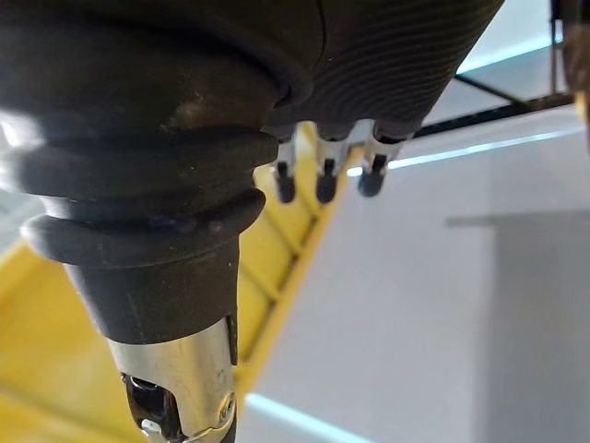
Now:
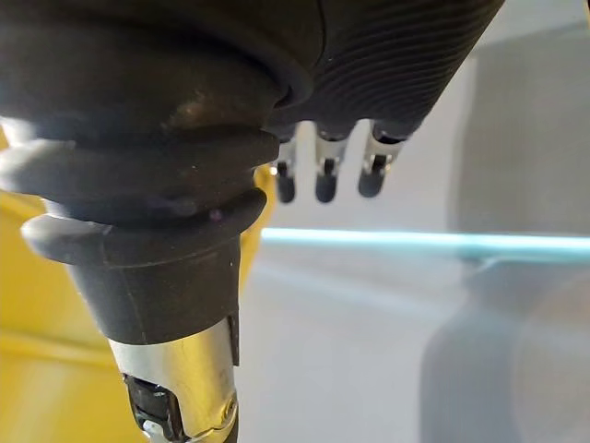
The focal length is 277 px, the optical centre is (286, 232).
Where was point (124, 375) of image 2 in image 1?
on the gripper
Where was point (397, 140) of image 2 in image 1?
on the gripper
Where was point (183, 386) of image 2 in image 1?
moved
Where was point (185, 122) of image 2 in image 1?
on the gripper
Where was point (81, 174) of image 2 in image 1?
on the gripper
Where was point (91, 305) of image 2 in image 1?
on the gripper
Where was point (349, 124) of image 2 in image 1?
on the gripper
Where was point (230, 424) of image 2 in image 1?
on the gripper
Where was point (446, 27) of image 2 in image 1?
on the gripper
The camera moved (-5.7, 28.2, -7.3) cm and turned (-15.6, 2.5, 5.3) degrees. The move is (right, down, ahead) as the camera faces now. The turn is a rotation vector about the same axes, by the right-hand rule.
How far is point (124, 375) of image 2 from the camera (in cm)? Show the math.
Match in image 1: it moves with the camera, so can't triangulate
Depth by eye ≈ 8.9 cm
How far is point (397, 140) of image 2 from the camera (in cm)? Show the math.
Match in image 1: it moves with the camera, so can't triangulate
Depth by eye ≈ 13.0 cm
